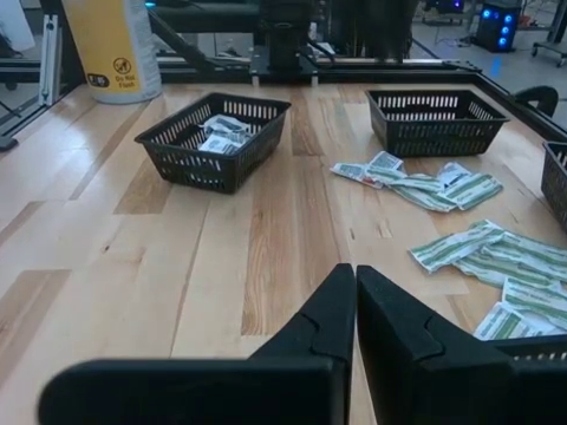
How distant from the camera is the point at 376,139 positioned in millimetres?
515

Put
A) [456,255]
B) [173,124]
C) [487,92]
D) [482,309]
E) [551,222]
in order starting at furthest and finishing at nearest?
[487,92] > [173,124] > [551,222] > [456,255] > [482,309]

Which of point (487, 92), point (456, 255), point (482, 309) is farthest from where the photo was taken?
point (487, 92)

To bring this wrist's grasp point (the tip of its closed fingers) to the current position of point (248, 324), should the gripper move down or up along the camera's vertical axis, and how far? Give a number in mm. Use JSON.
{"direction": "down", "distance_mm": 57}

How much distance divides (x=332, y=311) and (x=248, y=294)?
8.75 inches

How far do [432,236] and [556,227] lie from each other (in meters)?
0.126

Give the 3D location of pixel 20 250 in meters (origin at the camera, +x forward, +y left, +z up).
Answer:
(0.342, 0.221, -0.033)

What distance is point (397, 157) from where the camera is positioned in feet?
1.541

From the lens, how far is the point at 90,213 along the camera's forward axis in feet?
1.272

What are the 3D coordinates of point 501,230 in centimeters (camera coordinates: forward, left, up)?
(32.1, -19.6, -1.6)

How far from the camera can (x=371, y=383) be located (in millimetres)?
84

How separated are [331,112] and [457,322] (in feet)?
1.384

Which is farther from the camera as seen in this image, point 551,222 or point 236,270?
point 551,222

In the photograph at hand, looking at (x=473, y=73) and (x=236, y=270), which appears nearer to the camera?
(x=236, y=270)

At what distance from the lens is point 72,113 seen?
60.8 centimetres

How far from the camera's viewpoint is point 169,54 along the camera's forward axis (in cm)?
77.1

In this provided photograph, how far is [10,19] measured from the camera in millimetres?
2929

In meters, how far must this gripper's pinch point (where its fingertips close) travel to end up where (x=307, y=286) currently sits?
0.191

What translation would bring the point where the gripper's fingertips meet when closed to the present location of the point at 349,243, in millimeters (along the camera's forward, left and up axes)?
(233, -38, -9)

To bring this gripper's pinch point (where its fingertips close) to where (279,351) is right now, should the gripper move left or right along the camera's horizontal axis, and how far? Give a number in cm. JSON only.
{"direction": "left", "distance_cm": 2.2}

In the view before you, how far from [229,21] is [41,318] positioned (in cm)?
95.3

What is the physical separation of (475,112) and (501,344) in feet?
1.388

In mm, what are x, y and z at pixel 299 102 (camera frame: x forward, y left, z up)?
(644, -29, 187)

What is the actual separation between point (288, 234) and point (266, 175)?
4.41 inches

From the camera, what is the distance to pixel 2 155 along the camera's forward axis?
0.494 m

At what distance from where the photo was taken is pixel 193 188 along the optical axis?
42.2cm
